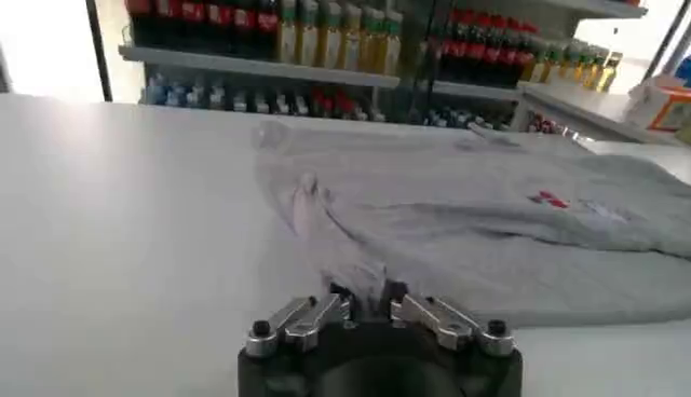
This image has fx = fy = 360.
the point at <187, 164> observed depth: 35 centimetres
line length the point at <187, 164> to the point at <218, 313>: 19 centimetres
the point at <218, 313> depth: 20 centimetres
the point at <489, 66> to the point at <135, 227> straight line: 141 centimetres
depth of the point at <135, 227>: 25 centimetres
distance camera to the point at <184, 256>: 24 centimetres
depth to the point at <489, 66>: 136 centimetres
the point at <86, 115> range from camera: 41 centimetres
